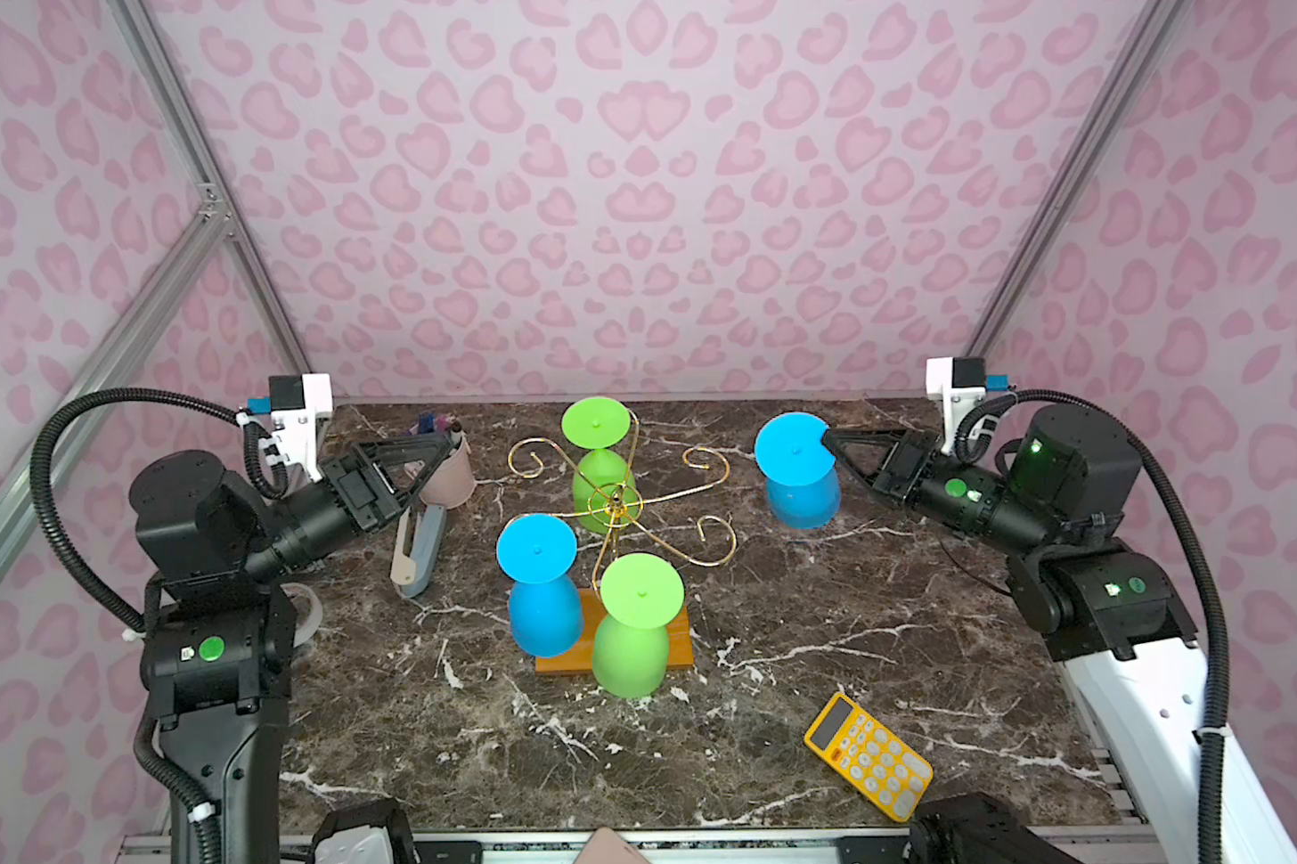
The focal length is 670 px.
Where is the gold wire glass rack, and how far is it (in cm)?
(621, 503), 68.7 cm
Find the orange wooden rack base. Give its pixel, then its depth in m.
(680, 639), 0.918 m
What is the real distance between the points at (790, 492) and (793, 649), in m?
0.326
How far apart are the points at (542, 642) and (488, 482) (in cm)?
42.1
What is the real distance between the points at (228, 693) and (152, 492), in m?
0.137
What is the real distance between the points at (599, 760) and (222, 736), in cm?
52.4
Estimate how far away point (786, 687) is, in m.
0.891
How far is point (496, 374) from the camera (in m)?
1.225
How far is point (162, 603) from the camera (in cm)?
45.4
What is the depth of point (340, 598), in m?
0.982
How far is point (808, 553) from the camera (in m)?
1.022
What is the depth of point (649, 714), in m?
0.869
